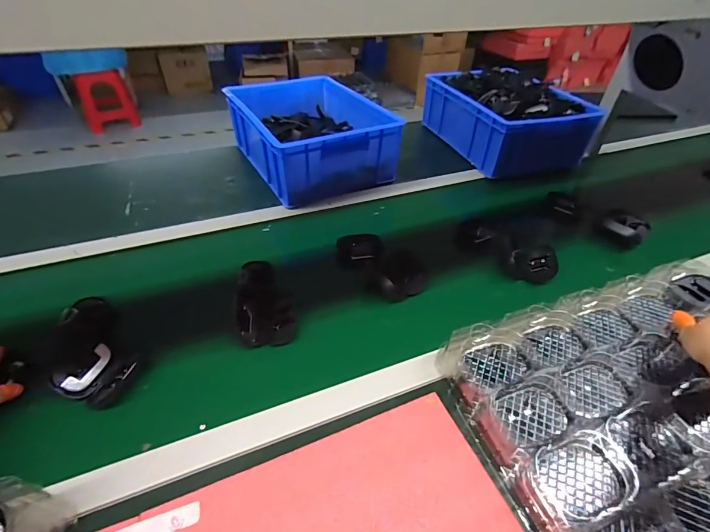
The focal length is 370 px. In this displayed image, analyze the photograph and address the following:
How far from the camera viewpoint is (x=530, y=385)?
0.46 meters

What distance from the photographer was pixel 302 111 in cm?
104.1

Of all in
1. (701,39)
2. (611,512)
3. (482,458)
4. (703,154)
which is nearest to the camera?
(611,512)

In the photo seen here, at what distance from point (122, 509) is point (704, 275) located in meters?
0.89

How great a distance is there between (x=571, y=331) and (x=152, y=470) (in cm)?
56.7

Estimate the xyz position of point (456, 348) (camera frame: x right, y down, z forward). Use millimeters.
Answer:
(134, 109, 487)

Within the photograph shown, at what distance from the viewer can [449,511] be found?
15.21 inches

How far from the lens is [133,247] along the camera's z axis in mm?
715

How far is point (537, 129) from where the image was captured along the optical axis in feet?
2.79

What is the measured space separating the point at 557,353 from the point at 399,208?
0.45 meters

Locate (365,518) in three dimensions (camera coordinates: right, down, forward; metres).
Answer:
(0.011, 0.261, 0.381)

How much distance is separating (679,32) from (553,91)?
1.043 ft

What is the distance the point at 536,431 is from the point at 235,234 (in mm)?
620

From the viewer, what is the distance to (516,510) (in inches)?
15.56

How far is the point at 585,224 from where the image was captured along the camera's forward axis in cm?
79.1

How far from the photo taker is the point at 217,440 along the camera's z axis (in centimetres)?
44.0

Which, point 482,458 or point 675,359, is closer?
point 482,458

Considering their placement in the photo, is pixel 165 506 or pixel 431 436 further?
pixel 431 436

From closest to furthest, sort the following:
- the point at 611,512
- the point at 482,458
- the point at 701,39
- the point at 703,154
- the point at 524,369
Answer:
the point at 611,512 → the point at 482,458 → the point at 524,369 → the point at 701,39 → the point at 703,154

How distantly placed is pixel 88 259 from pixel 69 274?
1.57 inches

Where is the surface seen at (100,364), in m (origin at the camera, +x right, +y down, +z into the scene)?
(-0.343, 0.132, 0.494)

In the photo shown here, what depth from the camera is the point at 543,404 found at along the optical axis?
0.45m

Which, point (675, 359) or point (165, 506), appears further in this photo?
point (675, 359)
